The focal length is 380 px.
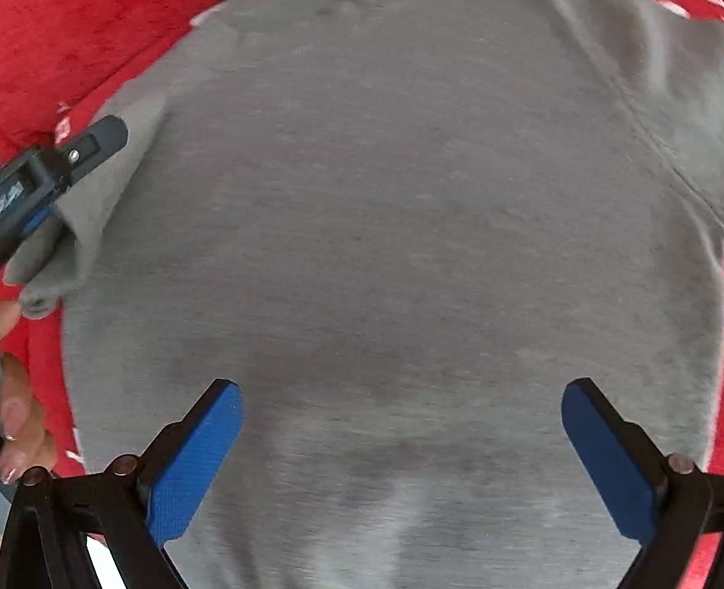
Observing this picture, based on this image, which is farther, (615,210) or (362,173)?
(362,173)

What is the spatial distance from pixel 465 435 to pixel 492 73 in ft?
0.558

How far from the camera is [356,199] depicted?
173mm

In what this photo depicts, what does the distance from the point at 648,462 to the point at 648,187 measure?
0.417ft

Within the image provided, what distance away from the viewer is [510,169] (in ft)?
0.495

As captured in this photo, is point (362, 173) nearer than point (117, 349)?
Yes

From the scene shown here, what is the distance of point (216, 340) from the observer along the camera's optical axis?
18.9cm

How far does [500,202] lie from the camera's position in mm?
151

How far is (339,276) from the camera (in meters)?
0.171

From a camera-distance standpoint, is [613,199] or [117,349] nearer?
[613,199]

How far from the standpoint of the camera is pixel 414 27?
0.581 feet

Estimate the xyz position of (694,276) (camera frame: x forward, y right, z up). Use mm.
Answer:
(117, 141, 5)

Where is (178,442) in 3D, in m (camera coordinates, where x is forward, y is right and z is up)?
(0.079, -0.044, -0.035)

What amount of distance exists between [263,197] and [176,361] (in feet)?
0.340

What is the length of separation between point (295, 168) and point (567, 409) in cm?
16.4

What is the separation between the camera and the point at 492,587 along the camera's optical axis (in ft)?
0.441

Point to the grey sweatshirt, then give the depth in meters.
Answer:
(399,199), 0.166 meters

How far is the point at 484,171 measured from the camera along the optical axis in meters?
0.155
